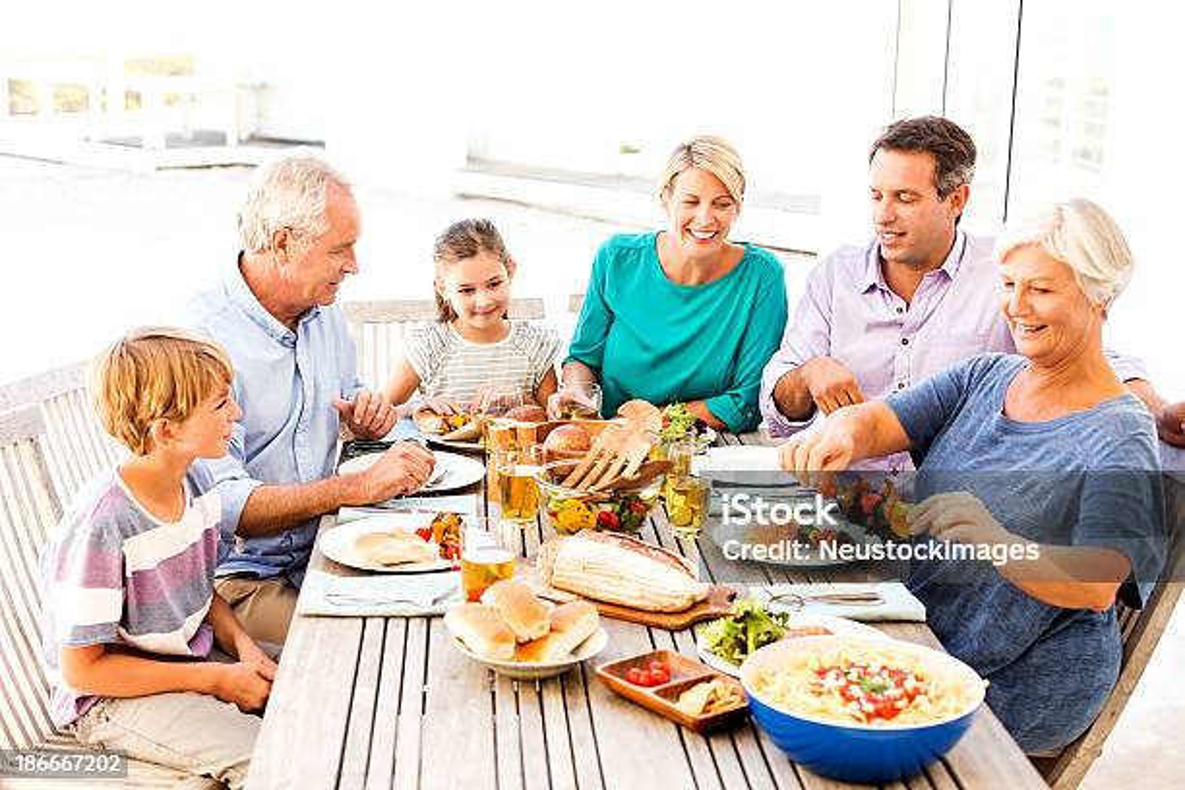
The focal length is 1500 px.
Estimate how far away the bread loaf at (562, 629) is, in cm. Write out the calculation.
Endpoints: (522, 662), (589, 602)
True size ≈ 11.6 cm
Size in the image = √((589 − 522)² + (662 − 602)²) = 90 px
Depth = focal length × true size / size in the image = 1500 × 11.6 / 90 = 193.3 cm
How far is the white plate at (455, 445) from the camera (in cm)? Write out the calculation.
Endpoints: (426, 443), (486, 445)
True size ≈ 12.0 cm
Size in the image = √((486 − 426)² + (445 − 443)²) = 60 px
Depth = focal length × true size / size in the image = 1500 × 12.0 / 60 = 300.0 cm
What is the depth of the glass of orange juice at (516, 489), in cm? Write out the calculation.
Endpoints: (516, 447), (525, 525)
True size ≈ 12.9 cm
Size in the image = √((525 − 516)² + (525 − 447)²) = 79 px
Depth = focal length × true size / size in the image = 1500 × 12.9 / 79 = 244.9 cm
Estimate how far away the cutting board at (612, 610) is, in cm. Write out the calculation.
Endpoints: (520, 576), (731, 602)
True size ≈ 29.9 cm
Size in the image = √((731 − 520)² + (602 − 576)²) = 213 px
Depth = focal length × true size / size in the image = 1500 × 29.9 / 213 = 210.6 cm
